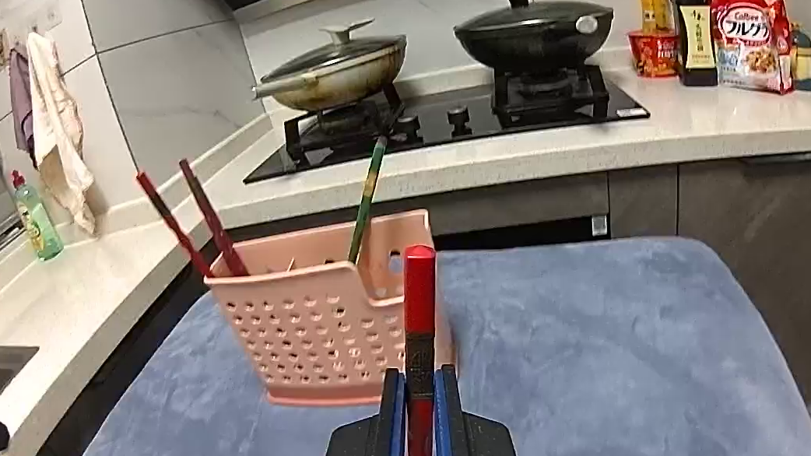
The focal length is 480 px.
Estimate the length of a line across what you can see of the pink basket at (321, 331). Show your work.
True size ≈ 15.9 cm
Edge pixels: (313, 229), (345, 404)
Apparent size = √((345 - 313)² + (404 - 229)²) = 178 px
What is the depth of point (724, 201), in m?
0.685
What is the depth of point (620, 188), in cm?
70.5
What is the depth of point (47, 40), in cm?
65.0
